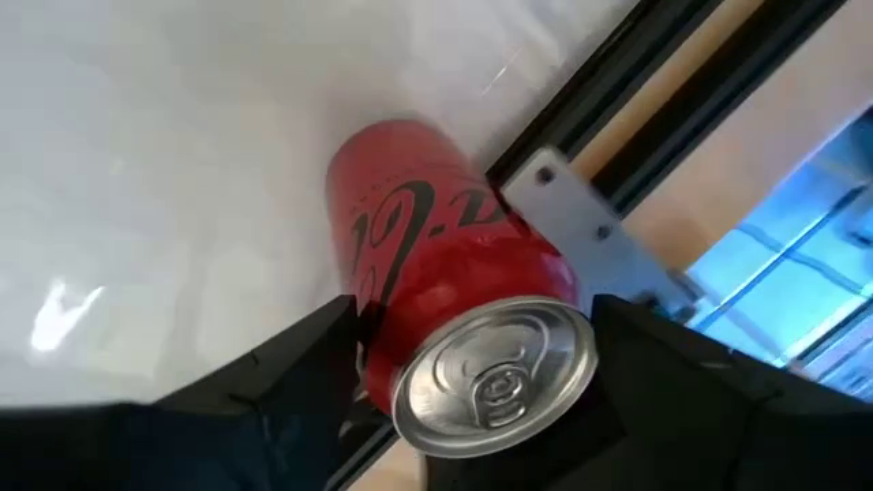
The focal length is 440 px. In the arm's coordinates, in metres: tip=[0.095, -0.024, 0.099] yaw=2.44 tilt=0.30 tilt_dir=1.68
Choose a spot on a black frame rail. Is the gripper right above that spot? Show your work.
Black frame rail: pixel (579, 113)
Going straight down, the gripper lands at: (405, 156)
Offset right in the image ≈ 0.080 m
Offset up in the image ≈ 0.017 m
Image right, in the arm's axes = (cos(yaw), sin(yaw)) = (cos(2.44), sin(2.44)) = (-0.764, 0.645)
Image up, in the arm's axes = (-sin(yaw), cos(yaw)) = (-0.645, -0.764)
Move = offset right × image right + offset up × image up = 0.080 × (-0.764, 0.645) + 0.017 × (-0.645, -0.764) = (-0.072, 0.039) m
New position = tip + move = (0.095, -0.024) + (-0.072, 0.039) = (0.023, 0.015) m
Length of the move = √((-0.072)² + 0.039²) = 0.082 m
Lined up (within 0.02 m)? 0.082 ≥ 0.02, so no
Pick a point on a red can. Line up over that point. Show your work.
Red can: pixel (437, 274)
Going straight down, the gripper lands at: (405, 156)
Offset right in the image ≈ -0.011 m, after correcting for the viewing angle (in raw pixels, the point is right of the landing spot)
Offset up in the image ≈ 0.017 m, after correcting for the viewing angle (in raw pixels, the point is below the landing spot)
Image right, in the arm's axes = (cos(yaw), sin(yaw)) = (cos(2.44), sin(2.44)) = (-0.764, 0.645)
Image up, in the arm's axes = (-sin(yaw), cos(yaw)) = (-0.645, -0.764)
Move = offset right × image right + offset up × image up = -0.011 × (-0.764, 0.645) + 0.017 × (-0.645, -0.764) = (-0.003, -0.020) m
New position = tip + move = (0.095, -0.024) + (-0.003, -0.020) = (0.092, -0.044) m
Length of the move = √((-0.003)² + (-0.020)²) = 0.02022 m
Lined up to begin with (within 0.02 m)? 0.02022 ≥ 0.02, so no
